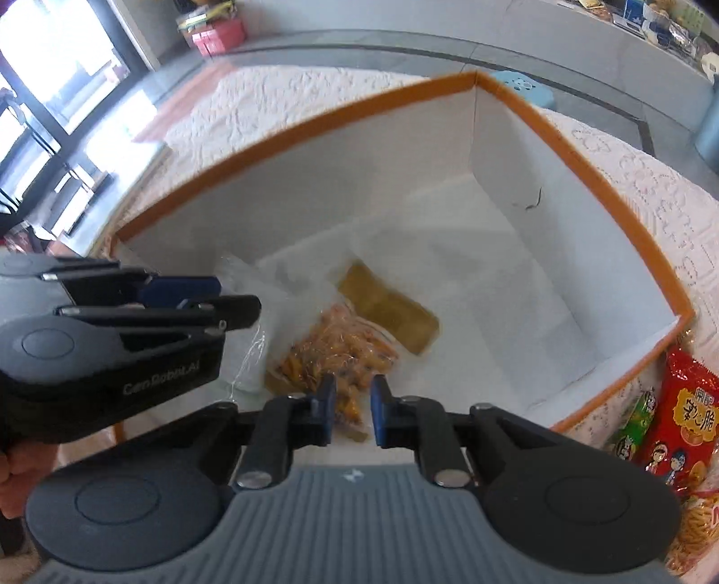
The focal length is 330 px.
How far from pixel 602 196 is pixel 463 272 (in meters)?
0.128

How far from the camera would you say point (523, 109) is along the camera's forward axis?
0.551ft

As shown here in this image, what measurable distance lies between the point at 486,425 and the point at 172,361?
10.1 cm

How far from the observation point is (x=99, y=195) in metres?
0.383

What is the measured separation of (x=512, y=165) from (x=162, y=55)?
9.205 feet

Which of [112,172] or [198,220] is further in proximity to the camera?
[112,172]

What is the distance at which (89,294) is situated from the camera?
13.5cm

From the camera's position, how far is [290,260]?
28.5 cm

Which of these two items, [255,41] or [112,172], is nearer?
[112,172]

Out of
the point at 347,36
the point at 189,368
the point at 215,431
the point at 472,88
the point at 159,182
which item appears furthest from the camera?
the point at 347,36

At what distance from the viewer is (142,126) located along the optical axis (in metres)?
0.477

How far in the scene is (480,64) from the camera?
1.006 metres

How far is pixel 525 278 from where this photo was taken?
9.36 inches

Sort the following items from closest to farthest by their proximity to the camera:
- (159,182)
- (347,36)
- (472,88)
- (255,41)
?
(472,88), (159,182), (347,36), (255,41)

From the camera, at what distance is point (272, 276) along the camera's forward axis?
0.920ft

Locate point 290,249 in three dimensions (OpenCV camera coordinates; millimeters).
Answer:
(-55, -48, 286)

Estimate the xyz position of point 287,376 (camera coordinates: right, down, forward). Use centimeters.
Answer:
(-4.7, 5.0, 22.7)

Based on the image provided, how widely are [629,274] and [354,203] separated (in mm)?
210

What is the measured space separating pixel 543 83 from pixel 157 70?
2.527 meters

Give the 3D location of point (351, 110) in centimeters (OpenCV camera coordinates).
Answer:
(-0.2, -12.3, 18.8)

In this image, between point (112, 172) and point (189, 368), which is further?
point (112, 172)

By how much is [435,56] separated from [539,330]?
52.63 inches

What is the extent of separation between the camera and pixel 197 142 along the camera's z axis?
398mm
